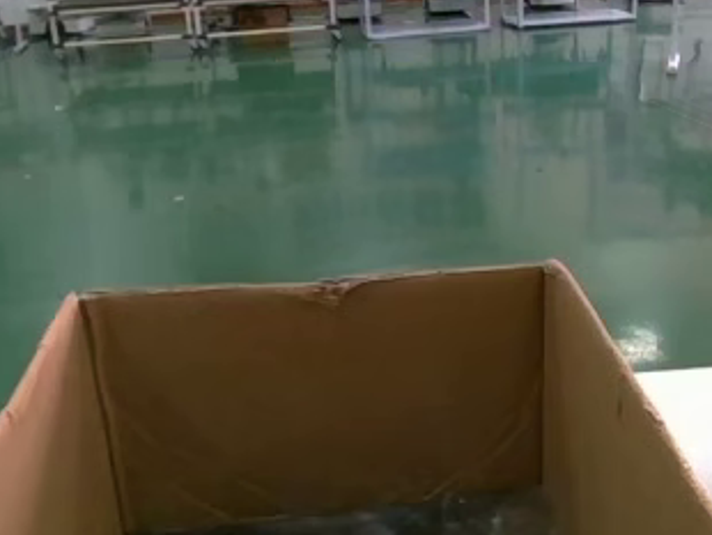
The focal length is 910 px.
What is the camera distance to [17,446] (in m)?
0.36

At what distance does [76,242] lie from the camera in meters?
3.21

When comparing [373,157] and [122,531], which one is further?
[373,157]

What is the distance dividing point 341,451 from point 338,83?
15.671 feet

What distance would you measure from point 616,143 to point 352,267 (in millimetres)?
1571

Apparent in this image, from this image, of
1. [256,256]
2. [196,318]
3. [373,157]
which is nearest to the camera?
[196,318]

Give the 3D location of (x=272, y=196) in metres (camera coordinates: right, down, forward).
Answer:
(-0.330, -0.283, 3.540)

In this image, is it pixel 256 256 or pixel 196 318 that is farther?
pixel 256 256

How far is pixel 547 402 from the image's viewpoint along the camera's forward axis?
0.46 metres

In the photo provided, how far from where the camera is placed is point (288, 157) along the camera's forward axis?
12.958 feet

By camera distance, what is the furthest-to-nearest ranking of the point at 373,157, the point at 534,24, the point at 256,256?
the point at 534,24 → the point at 373,157 → the point at 256,256

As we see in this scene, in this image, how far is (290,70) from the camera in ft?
17.86

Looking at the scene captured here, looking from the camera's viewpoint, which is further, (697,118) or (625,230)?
(697,118)

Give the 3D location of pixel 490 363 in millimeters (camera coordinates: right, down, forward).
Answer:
(68, 48, 461)

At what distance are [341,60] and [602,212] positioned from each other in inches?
110.60

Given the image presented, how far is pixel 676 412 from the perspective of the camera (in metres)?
0.60

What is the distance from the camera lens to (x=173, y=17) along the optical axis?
6378 mm

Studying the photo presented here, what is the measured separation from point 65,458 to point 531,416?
0.23 m

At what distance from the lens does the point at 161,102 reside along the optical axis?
16.181 feet

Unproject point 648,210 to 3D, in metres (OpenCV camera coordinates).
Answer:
(1.040, -0.206, 3.209)

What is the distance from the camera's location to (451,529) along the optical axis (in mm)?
475

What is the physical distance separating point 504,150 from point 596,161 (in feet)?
1.32

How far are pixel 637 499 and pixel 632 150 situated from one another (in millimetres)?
3660
